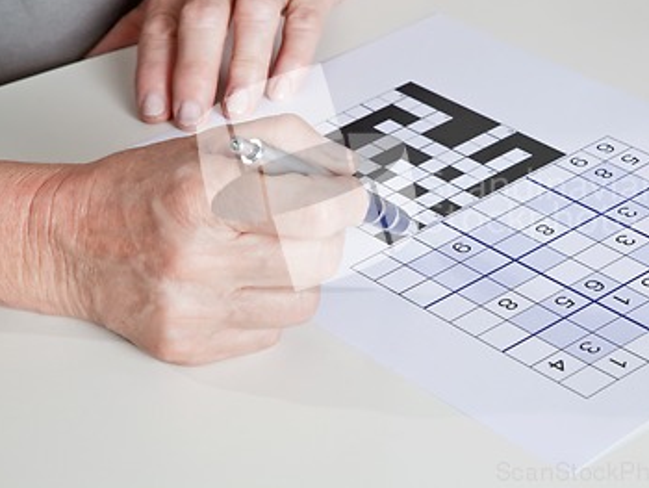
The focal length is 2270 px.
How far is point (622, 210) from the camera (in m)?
0.942
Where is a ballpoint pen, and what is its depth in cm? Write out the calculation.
Position in the image: (301, 166)
Edge pixels: (230, 140), (410, 227)
Span in the image = √((410 − 230)² + (227 − 140)²) = 200 px
Actual span ≈ 8.3 cm
Depth = focal length × actual span ÷ span in the image = 2270 × 8.3 ÷ 200 = 94.2 cm
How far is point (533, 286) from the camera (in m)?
0.902
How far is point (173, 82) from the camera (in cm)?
106.1
